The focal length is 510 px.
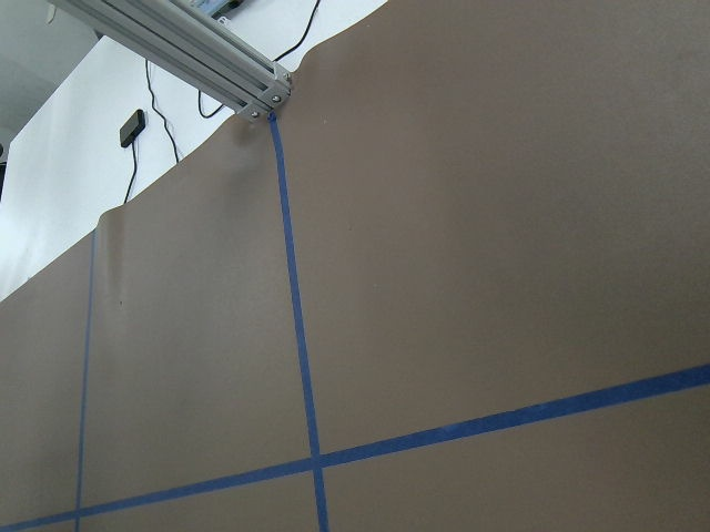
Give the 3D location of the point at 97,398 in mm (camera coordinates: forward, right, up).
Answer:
(661, -334, -174)

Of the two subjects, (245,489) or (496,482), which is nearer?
(496,482)

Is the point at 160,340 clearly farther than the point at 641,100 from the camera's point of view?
Yes

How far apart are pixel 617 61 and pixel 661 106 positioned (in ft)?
0.156

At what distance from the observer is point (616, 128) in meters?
0.334

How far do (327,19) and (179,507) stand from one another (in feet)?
2.101

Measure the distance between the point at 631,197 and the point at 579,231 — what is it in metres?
0.036

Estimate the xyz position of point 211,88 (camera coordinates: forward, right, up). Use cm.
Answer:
(52.5, -14.8, 18.1)

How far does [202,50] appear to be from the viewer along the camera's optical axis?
1.584ft

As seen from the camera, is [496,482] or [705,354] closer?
[705,354]

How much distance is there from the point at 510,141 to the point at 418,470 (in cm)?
24.8

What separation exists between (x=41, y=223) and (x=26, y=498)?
0.712m

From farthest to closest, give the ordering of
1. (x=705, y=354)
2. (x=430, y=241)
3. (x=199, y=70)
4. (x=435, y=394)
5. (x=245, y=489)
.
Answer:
(x=199, y=70), (x=245, y=489), (x=430, y=241), (x=435, y=394), (x=705, y=354)

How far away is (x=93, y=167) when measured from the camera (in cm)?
109.9

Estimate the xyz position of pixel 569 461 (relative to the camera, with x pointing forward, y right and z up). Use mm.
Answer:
(306, 128, -118)

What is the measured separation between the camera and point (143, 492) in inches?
21.80

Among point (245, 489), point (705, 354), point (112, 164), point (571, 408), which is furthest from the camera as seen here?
point (112, 164)

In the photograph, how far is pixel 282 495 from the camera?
43.5 centimetres

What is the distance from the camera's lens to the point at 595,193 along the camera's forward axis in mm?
333

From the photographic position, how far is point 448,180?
1.328ft

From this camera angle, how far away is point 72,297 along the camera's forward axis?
772mm

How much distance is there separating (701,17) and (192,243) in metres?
0.518

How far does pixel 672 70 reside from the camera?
32.1cm
